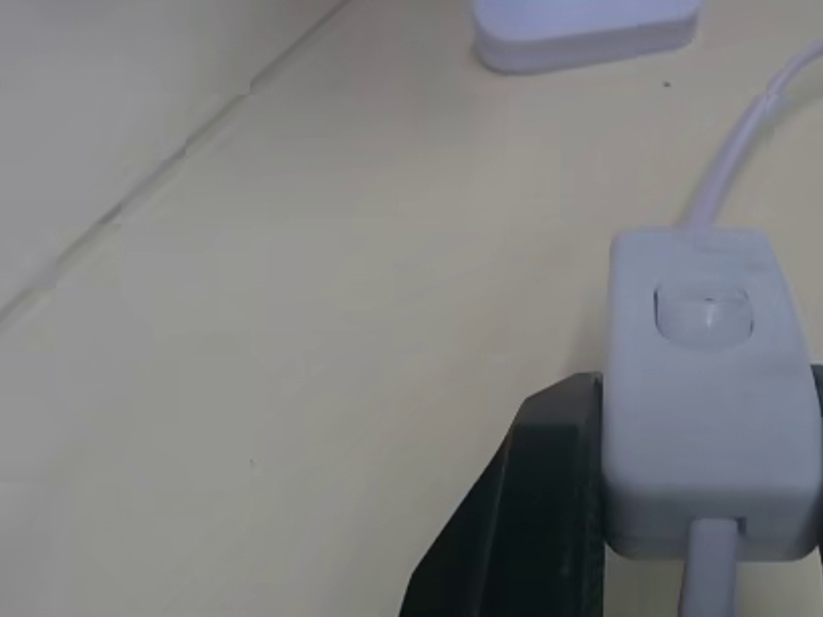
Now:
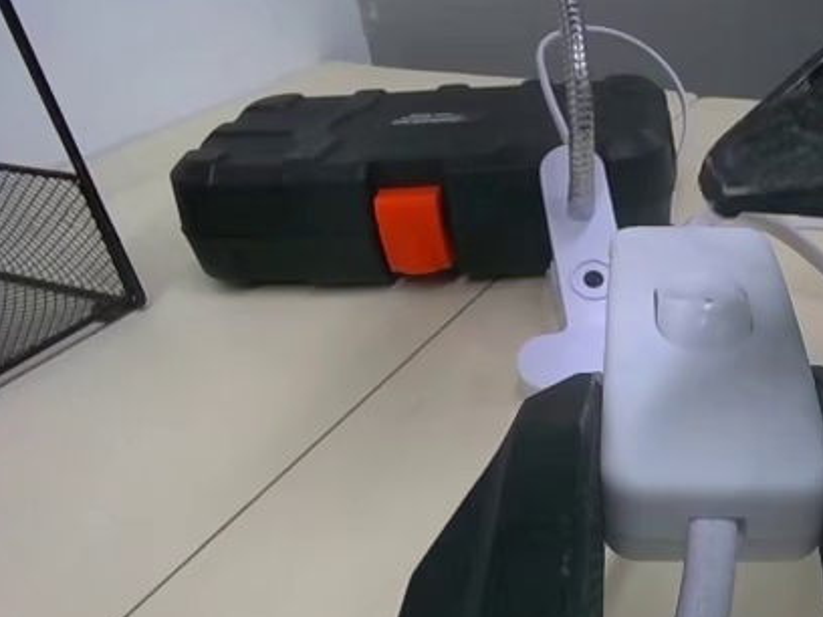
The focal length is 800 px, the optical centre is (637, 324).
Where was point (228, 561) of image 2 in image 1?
[111, 274]
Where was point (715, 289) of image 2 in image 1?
moved
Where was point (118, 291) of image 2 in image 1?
out of view
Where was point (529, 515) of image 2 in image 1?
on the gripper
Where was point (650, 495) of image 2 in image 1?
moved
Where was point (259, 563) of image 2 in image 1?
[156, 274]
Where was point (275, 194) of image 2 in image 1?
out of view
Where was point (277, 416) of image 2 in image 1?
[144, 100]
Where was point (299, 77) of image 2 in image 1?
out of view
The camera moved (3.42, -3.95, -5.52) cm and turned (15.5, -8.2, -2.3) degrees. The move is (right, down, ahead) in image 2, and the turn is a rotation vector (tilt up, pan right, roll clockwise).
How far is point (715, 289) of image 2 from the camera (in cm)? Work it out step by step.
Same point in image 1: it moved, so can't triangulate
Depth: about 10.1 cm
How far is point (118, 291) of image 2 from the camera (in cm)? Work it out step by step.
Same point in image 1: out of view, so can't triangulate
Depth: about 37.6 cm
